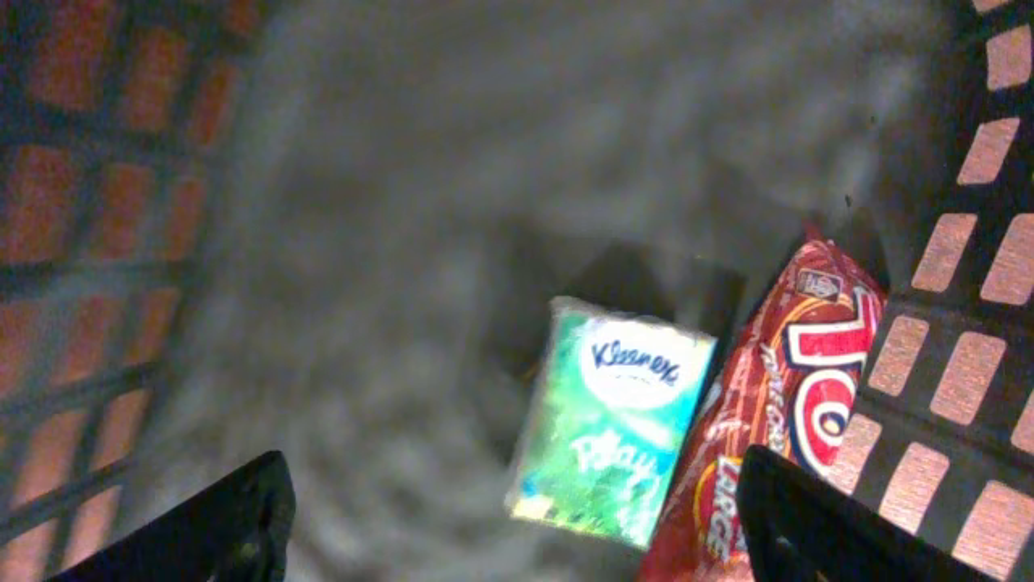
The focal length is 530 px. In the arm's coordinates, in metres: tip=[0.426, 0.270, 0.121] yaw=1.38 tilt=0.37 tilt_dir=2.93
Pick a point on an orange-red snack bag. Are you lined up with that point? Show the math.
Orange-red snack bag: at (781, 403)
Where the gripper would land: (514, 359)
Offset right in the picture ≈ 0.088 m
Offset up in the picture ≈ -0.008 m
Picture right, in the arm's axes = (cos(yaw), sin(yaw)) = (cos(1.38), sin(1.38)) = (0.190, 0.982)
Picture up, in the arm's axes = (-sin(yaw), cos(yaw)) = (-0.982, 0.190)
Move = offset right * picture right + offset up * picture up = 0.088 * (0.190, 0.982) + (-0.008) * (-0.982, 0.190) = (0.025, 0.085) m
Target = tip + move = (0.426, 0.270) + (0.025, 0.085) = (0.451, 0.355) m
Distance to move = sqrt(0.025^2 + 0.085^2) = 0.089 m
Lined up (within 0.02 m)? 0.089 >= 0.02, so no
